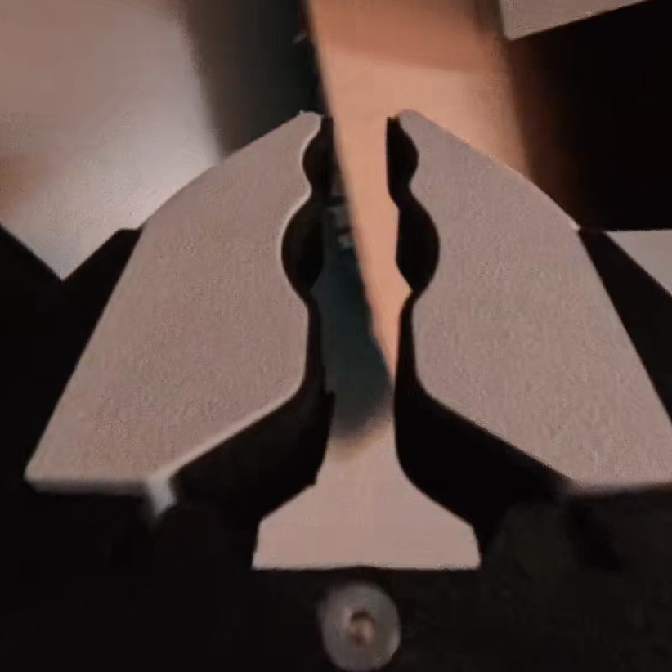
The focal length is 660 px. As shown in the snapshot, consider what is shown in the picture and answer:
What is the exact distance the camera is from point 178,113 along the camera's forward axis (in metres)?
0.19

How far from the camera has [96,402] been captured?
0.248 ft

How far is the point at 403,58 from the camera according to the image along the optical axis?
0.699 feet

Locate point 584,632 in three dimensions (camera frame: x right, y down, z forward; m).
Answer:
(0.019, 0.021, 0.056)

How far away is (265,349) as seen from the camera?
0.262 feet

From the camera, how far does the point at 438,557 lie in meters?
0.29

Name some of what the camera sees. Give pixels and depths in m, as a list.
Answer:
- brown panel [392,24]: 0.208 m

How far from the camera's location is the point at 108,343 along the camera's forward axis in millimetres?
81

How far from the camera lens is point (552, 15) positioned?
0.730 feet

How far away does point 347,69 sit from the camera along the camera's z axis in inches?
7.78
